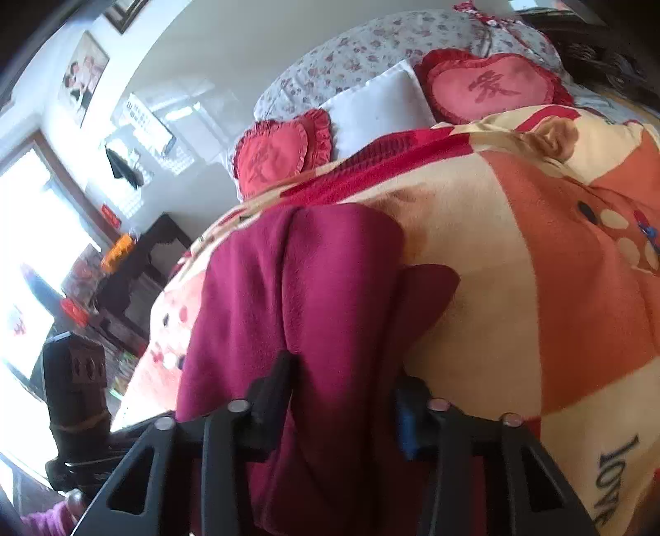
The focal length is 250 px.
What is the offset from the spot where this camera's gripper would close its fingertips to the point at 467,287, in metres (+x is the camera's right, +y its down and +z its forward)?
(0.082, -0.039, 0.012)

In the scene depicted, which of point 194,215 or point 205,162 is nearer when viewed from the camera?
point 205,162

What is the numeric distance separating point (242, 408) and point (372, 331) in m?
0.057

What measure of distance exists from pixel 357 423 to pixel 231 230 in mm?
402

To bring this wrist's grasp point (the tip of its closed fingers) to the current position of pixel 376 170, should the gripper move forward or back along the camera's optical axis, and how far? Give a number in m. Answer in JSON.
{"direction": "forward", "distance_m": 0.136}

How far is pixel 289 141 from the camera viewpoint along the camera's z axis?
2.063 ft

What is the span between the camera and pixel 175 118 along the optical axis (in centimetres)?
100.5

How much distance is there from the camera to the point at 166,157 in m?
1.206

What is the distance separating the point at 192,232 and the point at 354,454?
200.2 cm

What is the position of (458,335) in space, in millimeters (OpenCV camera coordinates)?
(72, 25, 131)

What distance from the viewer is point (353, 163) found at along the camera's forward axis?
14.16 inches

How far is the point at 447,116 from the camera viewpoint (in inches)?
19.93

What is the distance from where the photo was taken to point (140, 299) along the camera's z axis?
2013 mm

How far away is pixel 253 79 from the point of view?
2.723 ft

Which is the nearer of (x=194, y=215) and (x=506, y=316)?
(x=506, y=316)

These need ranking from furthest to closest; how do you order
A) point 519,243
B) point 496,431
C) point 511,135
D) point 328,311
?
point 511,135, point 519,243, point 328,311, point 496,431

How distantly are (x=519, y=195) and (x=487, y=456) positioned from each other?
0.572 feet

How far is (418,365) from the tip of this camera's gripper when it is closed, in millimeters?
47

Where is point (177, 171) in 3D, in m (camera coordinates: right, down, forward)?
(-1.000, -0.779, 1.292)

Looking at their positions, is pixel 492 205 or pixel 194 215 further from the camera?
pixel 194 215

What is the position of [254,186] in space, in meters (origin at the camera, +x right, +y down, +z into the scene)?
(-0.248, -0.335, 0.738)

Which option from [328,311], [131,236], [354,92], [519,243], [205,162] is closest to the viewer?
[328,311]

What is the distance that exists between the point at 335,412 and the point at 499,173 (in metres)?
0.209

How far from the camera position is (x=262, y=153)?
69.9 cm

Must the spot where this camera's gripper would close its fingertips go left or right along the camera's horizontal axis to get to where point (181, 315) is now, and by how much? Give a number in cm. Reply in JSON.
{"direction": "left", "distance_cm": 25.1}

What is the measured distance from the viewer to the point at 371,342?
98mm

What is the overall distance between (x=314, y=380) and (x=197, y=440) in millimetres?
51
